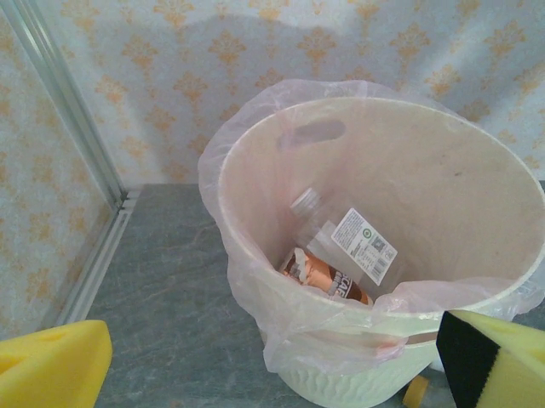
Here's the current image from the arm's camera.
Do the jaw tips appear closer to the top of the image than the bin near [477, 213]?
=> No
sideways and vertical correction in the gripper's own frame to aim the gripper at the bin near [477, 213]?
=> Right by 20.3 centimeters, then down by 8.0 centimeters
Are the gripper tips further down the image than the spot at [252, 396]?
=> No
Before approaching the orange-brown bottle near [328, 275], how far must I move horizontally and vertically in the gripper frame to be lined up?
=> Right by 6.2 centimeters, then down by 16.3 centimeters
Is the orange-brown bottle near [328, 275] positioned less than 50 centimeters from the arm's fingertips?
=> Yes
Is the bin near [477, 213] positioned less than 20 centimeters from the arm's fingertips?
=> No
